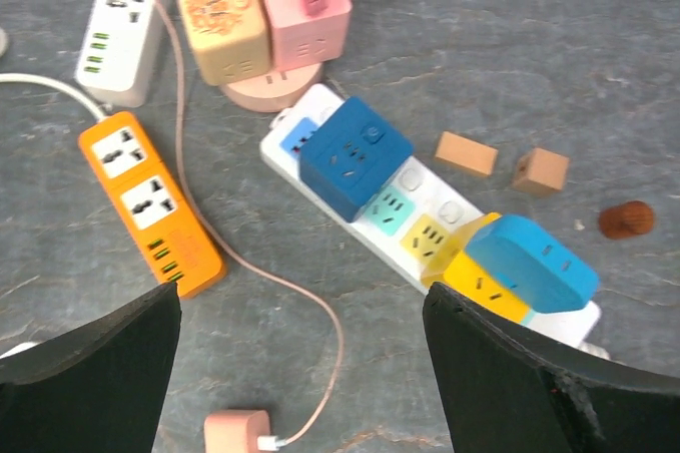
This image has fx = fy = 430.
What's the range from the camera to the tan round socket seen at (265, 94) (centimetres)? approximately 36.2 cm
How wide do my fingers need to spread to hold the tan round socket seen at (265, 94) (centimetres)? approximately 3.3 cm
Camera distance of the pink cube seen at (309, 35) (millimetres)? approximately 325 mm
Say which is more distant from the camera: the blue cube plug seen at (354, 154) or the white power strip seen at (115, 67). the white power strip
